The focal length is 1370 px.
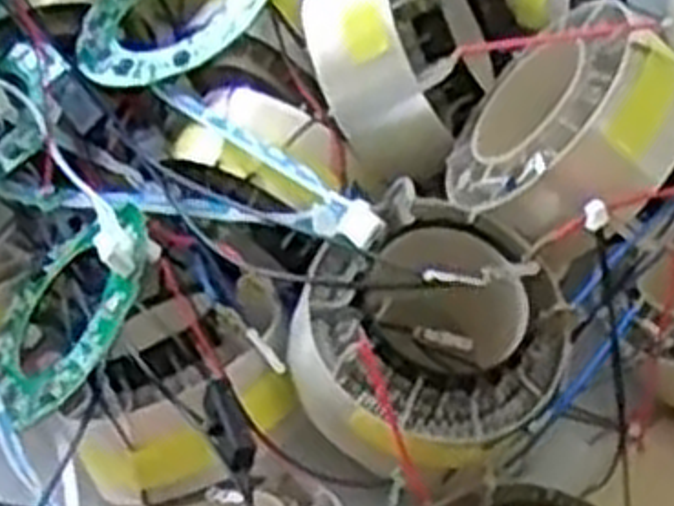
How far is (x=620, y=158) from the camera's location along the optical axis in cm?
34.0

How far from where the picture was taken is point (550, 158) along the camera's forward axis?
341mm

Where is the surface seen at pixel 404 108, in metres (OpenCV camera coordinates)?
(0.019, -0.040, 0.390)

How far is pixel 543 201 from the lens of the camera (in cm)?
34.5

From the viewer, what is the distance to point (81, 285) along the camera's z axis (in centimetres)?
37.9

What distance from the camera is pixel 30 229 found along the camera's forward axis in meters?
0.404

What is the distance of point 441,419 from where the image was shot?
33.0 cm

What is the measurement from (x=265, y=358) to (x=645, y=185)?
0.106m

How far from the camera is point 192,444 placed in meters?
0.349

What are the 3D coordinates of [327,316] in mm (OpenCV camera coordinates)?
(-2, 16, 334)

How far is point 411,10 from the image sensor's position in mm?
384

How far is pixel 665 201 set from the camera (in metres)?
0.349

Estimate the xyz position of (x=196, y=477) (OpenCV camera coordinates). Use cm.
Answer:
(-3.6, 5.8, 34.9)
